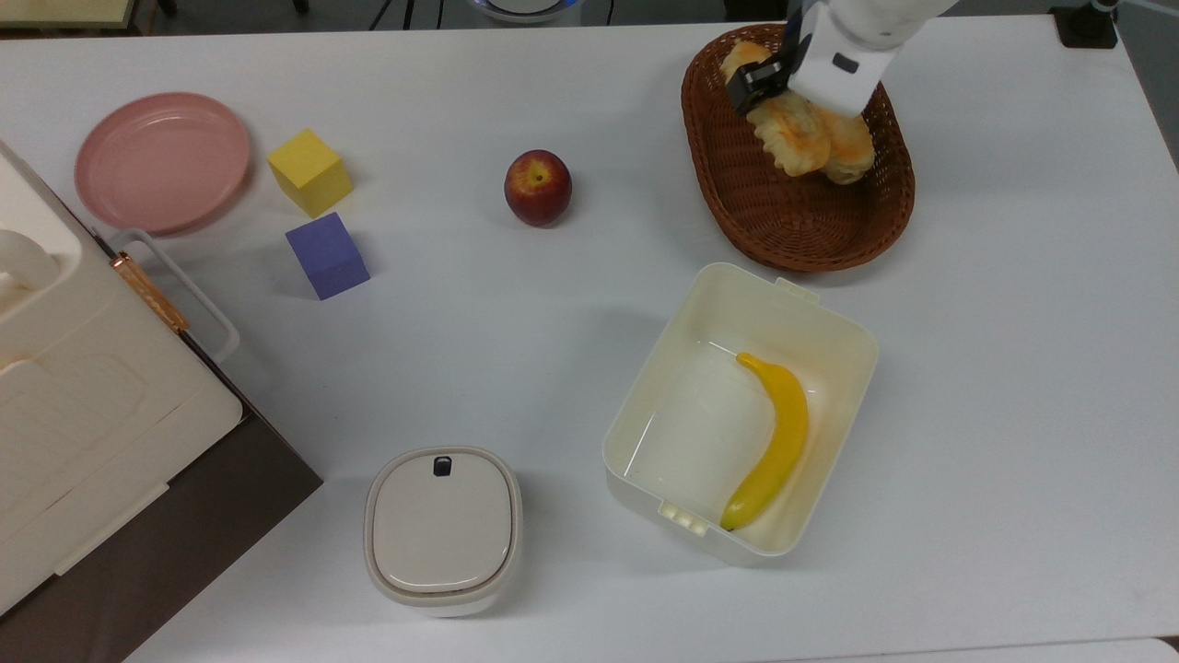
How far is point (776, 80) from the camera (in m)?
0.762
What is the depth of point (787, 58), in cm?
73.4
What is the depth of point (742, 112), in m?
0.852
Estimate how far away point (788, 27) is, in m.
0.727
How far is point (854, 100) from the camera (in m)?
0.659
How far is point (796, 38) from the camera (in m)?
0.712
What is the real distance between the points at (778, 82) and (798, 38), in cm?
6.0
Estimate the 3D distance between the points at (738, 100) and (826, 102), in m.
0.145
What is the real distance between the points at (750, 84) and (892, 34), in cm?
15.0
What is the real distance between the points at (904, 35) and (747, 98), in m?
0.171
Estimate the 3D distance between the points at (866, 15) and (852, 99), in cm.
6.6
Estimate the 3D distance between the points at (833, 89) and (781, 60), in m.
0.106
